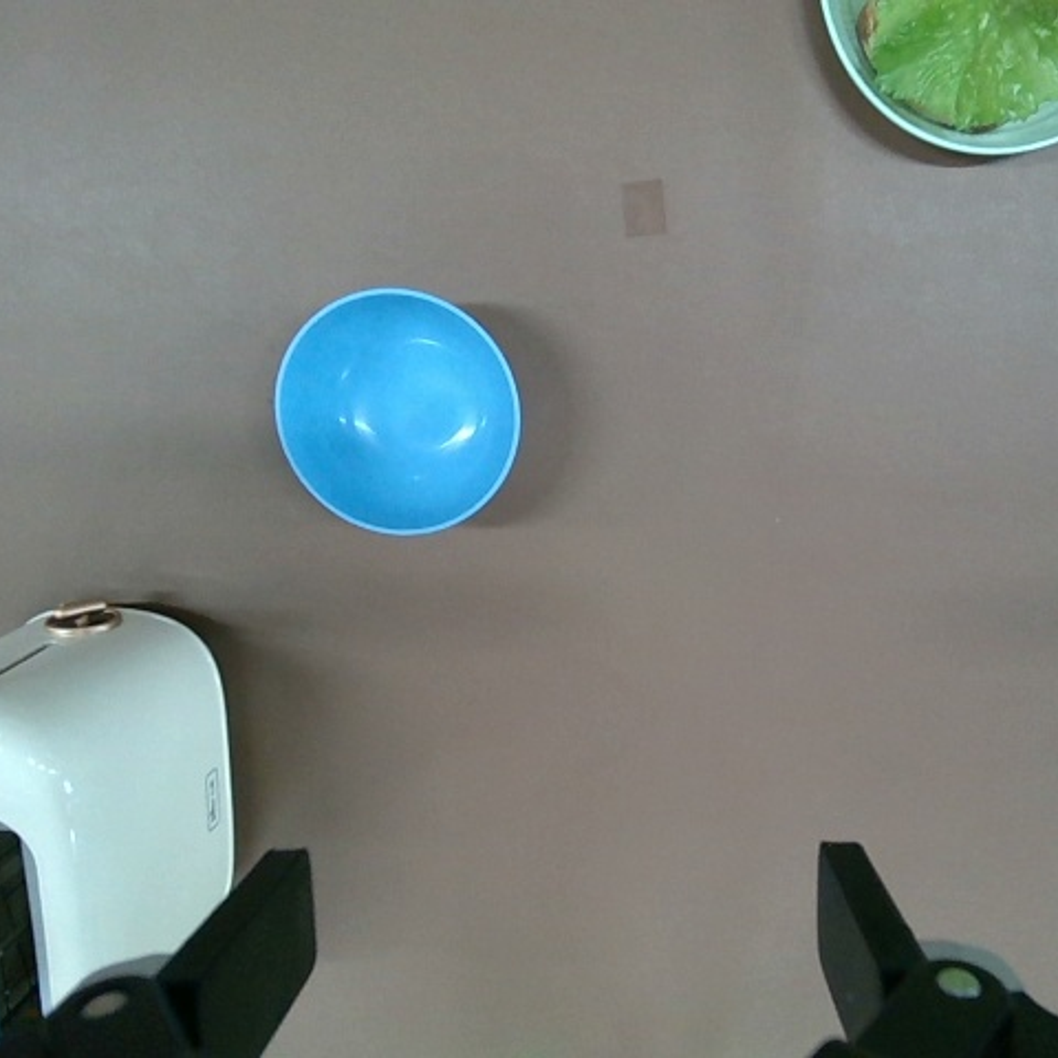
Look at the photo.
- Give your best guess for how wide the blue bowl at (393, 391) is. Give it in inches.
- The blue bowl at (393, 391) measures 5.3 inches across.
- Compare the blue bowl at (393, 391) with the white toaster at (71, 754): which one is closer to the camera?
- In the depth comparison of the blue bowl at (393, 391) and the white toaster at (71, 754), the closer one is the white toaster.
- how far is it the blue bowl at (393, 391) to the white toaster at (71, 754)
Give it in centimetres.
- A straight line from the blue bowl at (393, 391) to the white toaster at (71, 754) would be 25.7 centimetres long.
